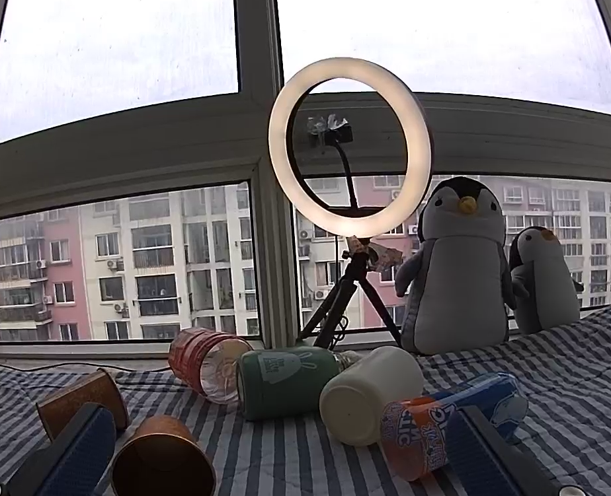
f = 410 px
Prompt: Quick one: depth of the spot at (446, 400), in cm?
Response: ~29.4 centimeters

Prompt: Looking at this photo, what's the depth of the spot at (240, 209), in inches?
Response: ~29.2 inches

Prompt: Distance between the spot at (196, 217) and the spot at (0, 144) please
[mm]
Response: ~472 millimeters

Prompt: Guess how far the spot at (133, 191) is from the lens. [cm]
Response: ~70.8 centimeters

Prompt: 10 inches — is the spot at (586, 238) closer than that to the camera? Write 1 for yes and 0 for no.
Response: 0

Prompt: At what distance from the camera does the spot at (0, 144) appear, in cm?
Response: ~66.4 centimeters

